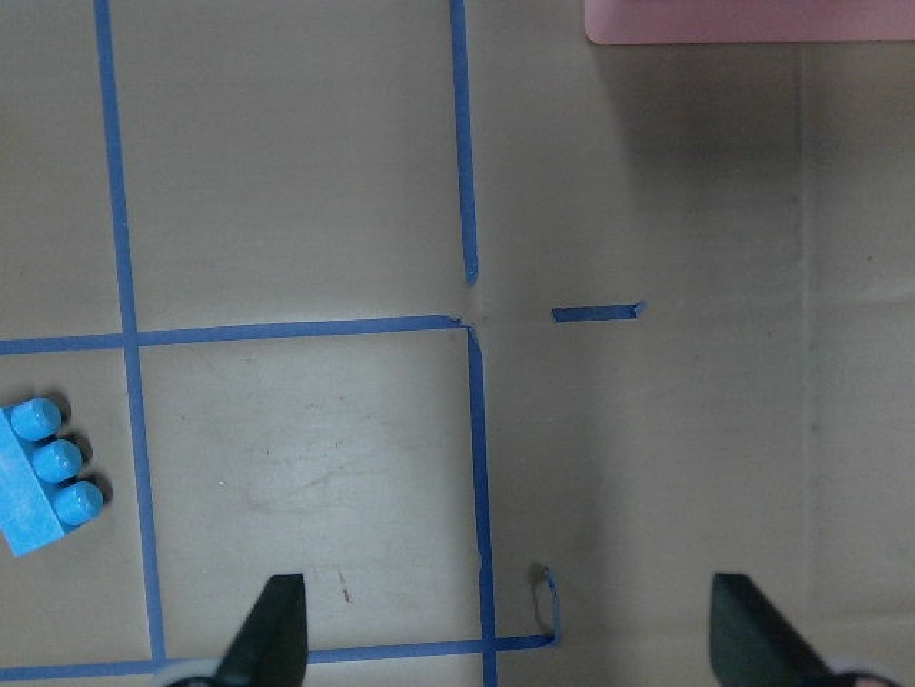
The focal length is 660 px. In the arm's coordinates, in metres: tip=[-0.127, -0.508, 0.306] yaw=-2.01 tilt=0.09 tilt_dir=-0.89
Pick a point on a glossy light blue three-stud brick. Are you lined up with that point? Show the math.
Glossy light blue three-stud brick: at (43, 507)
Spot straight below the gripper: (465, 412)
Error right in the image ~ -0.285 m
Error up in the image ~ -0.052 m
Image right, in the arm's axes = (cos(yaw), sin(yaw)) = (cos(-2.01), sin(-2.01)) = (-0.425, -0.905)
Image up, in the arm's axes = (-sin(yaw), cos(yaw)) = (0.905, -0.425)
Move = error right * image right + error up * image up = -0.285 * (-0.425, -0.905) + (-0.052) * (0.905, -0.425) = (0.074, 0.280) m
Goal = tip + move = (-0.127, -0.508) + (0.074, 0.280) = (-0.053, -0.228) m
Length of the move = sqrt(0.074**2 + 0.280**2) = 0.290 m
Lined up (within 0.02 m)? 0.290 >= 0.02, so no
